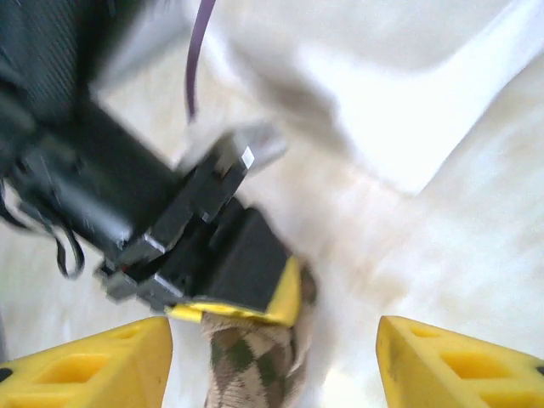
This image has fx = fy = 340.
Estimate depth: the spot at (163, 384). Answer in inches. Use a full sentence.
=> The z-distance from the camera to the spot at (163, 384) is 3 in.
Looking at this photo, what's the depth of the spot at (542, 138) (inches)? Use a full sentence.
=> Along the camera's viewing axis, the spot at (542, 138) is 11 in out.
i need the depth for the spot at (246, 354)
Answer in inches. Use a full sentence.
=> The estimated depth of the spot at (246, 354) from the camera is 6 in.
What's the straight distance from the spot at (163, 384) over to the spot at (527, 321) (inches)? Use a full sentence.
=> Going straight from the spot at (163, 384) to the spot at (527, 321) covers 9 in.
